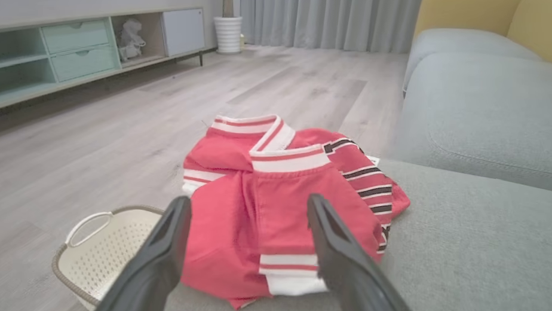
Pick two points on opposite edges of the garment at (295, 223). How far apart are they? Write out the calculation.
True size: about 13.4 cm
Opposite edges: (295, 130), (295, 295)
Size in pixels = 295 - 130 = 165 px
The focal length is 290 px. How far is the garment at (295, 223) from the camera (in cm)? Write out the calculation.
Depth = focal length * true size / size in pixels = 290 * 13.4 / 165 = 23.6 cm
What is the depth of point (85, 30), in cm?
169.9
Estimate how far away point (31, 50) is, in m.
1.584
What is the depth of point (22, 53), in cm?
162.6
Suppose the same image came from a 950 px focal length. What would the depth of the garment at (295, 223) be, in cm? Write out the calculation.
Depth = focal length * true size / size in pixels = 950 * 13.4 / 165 = 77.2 cm
